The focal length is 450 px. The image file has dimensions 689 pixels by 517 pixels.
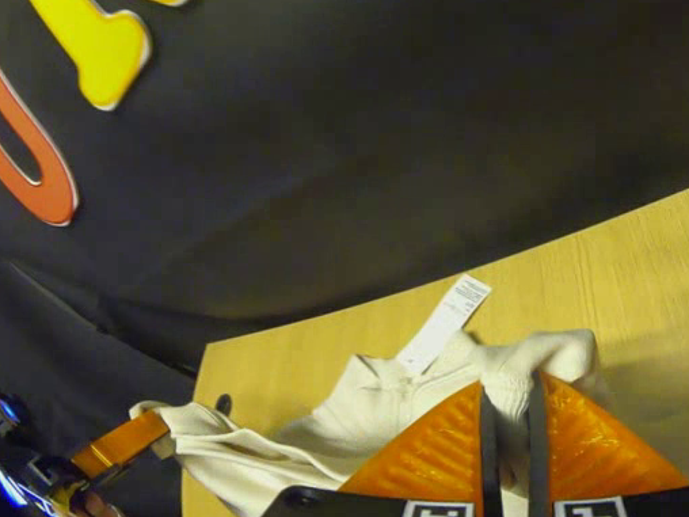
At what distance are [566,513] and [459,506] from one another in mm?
20

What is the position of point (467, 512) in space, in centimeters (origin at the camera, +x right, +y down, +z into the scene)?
(1.7, 5.7, 7.0)

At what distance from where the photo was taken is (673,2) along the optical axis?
158mm

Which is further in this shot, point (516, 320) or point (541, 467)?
point (516, 320)

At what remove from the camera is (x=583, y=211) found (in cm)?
33.4

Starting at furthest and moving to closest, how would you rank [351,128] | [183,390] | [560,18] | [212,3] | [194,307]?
[183,390]
[194,307]
[351,128]
[212,3]
[560,18]

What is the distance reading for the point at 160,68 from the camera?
1.018ft

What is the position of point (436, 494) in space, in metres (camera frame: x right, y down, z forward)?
(0.014, 0.059, 0.083)

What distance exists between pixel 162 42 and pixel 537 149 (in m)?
0.315

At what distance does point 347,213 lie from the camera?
0.404m

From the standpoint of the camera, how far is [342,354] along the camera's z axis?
501 millimetres

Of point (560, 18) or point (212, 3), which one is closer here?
point (560, 18)

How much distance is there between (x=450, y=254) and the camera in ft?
1.398

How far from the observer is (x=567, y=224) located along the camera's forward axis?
354mm

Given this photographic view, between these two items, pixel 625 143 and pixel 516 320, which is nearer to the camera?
pixel 625 143

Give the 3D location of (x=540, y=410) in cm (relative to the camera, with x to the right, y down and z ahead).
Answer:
(5.2, 5.3, 11.2)

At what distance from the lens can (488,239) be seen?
1.291ft

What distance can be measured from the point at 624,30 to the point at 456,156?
164 millimetres

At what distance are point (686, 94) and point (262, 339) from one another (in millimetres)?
640

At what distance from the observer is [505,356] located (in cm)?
14.2

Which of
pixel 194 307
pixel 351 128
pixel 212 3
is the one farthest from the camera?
pixel 194 307

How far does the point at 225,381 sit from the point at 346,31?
2.041 ft

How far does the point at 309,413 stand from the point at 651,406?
0.370 metres
